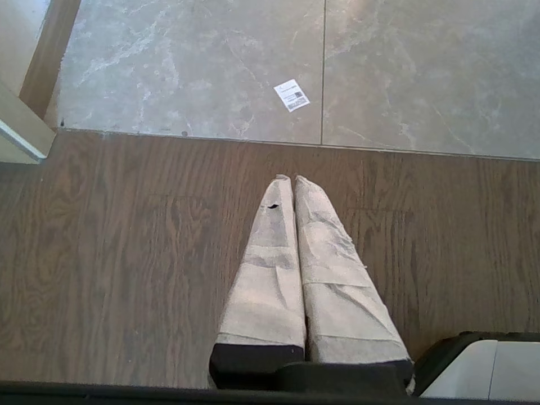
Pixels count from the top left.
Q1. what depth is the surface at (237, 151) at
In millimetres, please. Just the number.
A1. 761

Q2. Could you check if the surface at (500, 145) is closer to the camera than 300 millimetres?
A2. no

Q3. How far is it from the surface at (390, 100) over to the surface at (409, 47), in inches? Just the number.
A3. 6.3

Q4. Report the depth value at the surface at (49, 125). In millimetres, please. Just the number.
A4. 768

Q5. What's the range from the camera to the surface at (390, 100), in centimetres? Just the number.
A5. 80.8

